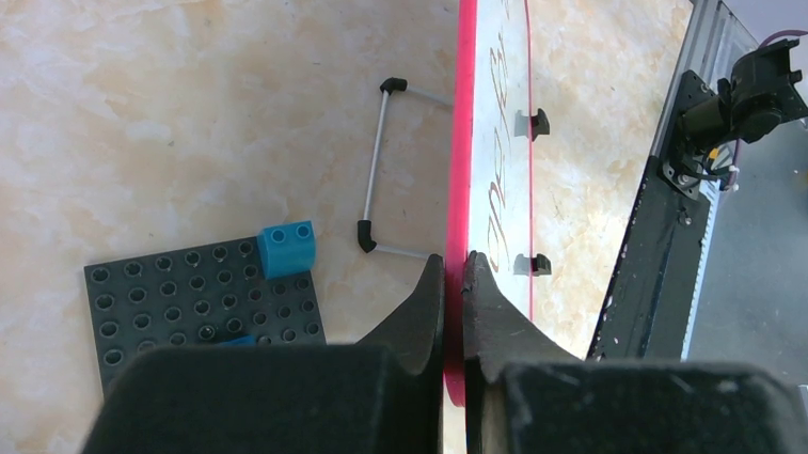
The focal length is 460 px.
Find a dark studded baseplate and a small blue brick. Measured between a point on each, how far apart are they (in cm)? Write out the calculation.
Dark studded baseplate: pixel (185, 296), depth: about 28.9 cm
Small blue brick: pixel (288, 239), depth: about 29.9 cm
Difference in the image plane: about 7.1 cm
Depth difference = 29.9 - 28.9 = 1.0 cm
Straight-line distance = sqrt(difference in the image plane^2 + depth difference^2) = sqrt(7.1^2 + 1.0^2) = 7.2 cm
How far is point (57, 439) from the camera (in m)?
0.25
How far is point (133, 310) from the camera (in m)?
0.27
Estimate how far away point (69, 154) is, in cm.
28.5
